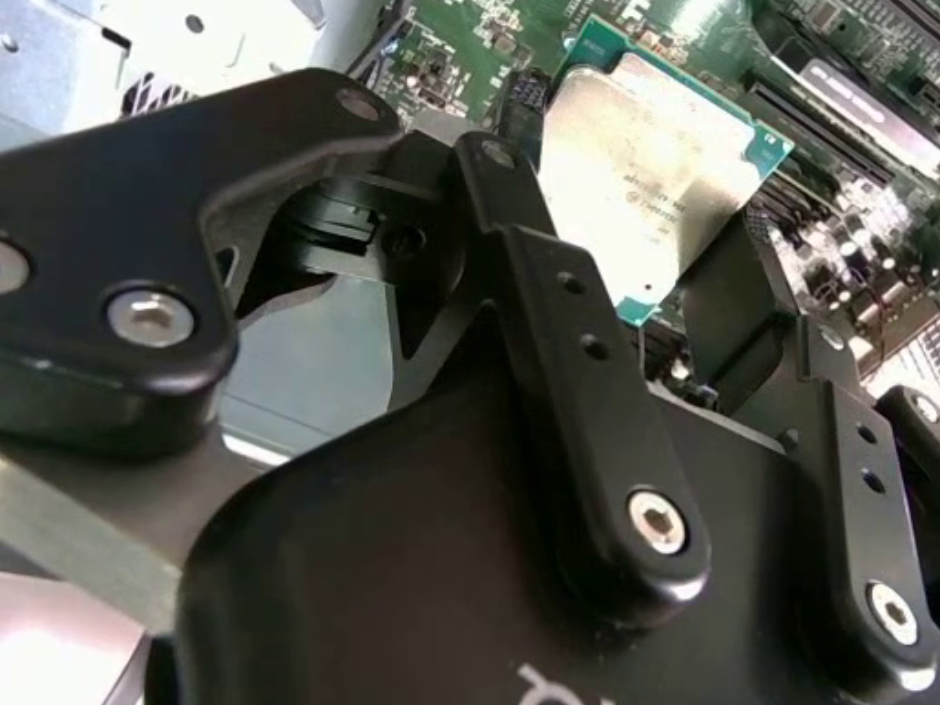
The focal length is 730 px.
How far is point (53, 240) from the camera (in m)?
0.064
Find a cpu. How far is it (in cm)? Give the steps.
Position in the image: (641, 147)
Edges: (543, 123), (715, 235)
Apparent span = sqrt((715 - 543)**2 + (235 - 123)**2) = 205 px
Real span ~ 4.7 cm
Distance = focal length * real span / apparent span = 730 * 4.7 / 205 = 16.7 cm
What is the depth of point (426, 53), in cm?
32.5
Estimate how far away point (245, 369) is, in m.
0.305
